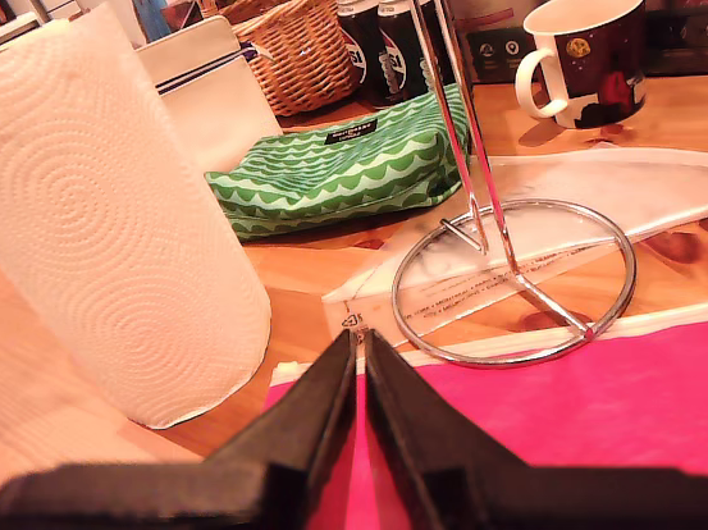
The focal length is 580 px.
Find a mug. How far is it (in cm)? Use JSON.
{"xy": [588, 31], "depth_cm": 38.9}
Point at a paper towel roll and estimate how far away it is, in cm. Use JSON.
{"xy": [64, 170], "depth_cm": 26.1}
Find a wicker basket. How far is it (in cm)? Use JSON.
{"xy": [288, 18], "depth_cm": 59.5}
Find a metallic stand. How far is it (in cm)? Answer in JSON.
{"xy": [585, 332], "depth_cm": 28.1}
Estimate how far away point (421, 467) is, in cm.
7.6
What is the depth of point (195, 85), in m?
0.570
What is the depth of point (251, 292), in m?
0.355
